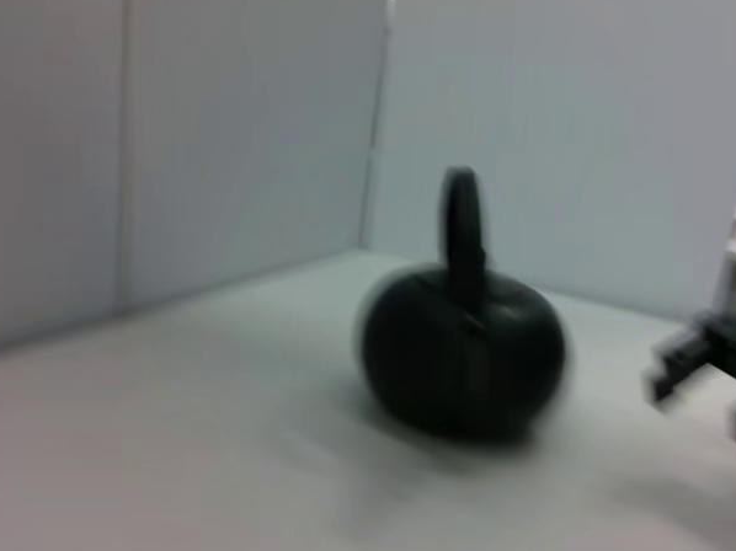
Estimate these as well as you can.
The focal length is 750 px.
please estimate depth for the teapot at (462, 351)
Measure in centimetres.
It's roughly 41.5 centimetres from the lens.
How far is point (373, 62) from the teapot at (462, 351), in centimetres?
I'd say 52.4 centimetres.
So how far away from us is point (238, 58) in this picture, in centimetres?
63.6 centimetres, roughly.
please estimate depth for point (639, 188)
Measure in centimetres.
Depth: 79.7 centimetres.
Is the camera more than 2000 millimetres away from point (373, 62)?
No
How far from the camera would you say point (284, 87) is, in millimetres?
Point (284, 87) sits about 708 millimetres away.
